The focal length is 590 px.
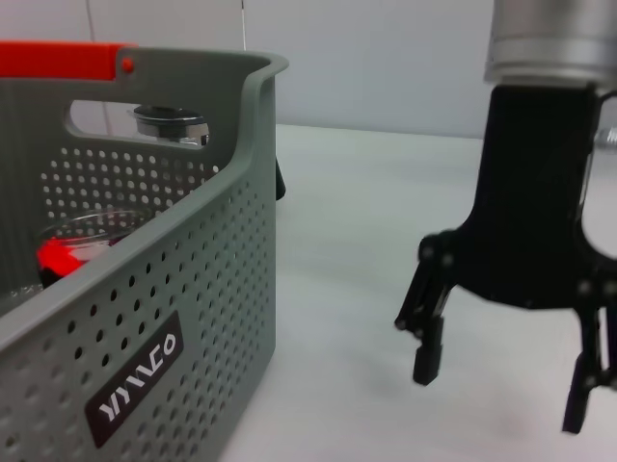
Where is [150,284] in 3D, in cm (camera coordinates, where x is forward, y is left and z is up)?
(22.2, 5.7, -1.9)

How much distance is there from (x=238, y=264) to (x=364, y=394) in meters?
0.122

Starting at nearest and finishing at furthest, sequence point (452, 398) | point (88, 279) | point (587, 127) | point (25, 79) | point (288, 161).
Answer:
point (88, 279) < point (587, 127) < point (452, 398) < point (25, 79) < point (288, 161)

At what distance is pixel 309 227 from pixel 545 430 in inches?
11.51

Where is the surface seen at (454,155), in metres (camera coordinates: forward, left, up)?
(0.742, -0.192, 0.100)

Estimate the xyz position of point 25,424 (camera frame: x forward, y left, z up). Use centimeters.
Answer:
(17.4, 8.1, -5.6)

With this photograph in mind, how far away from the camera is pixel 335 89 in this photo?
858 mm

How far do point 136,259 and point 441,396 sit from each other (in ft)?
0.724

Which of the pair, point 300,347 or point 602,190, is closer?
point 300,347

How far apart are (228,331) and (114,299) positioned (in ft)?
0.327

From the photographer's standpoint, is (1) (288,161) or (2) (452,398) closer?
(2) (452,398)

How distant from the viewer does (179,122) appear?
1.700ft

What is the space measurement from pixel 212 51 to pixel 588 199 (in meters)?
0.441

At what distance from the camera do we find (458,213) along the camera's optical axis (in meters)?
0.587

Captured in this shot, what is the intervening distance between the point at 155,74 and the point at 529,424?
304 mm

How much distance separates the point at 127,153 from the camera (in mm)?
404

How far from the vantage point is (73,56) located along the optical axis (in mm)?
387

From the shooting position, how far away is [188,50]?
1.158 feet

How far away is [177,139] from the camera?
1.730 feet

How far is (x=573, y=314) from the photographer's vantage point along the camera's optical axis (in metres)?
0.428

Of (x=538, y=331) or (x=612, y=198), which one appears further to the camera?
(x=612, y=198)

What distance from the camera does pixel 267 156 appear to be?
319mm

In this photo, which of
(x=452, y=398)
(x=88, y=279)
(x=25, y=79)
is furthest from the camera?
(x=25, y=79)
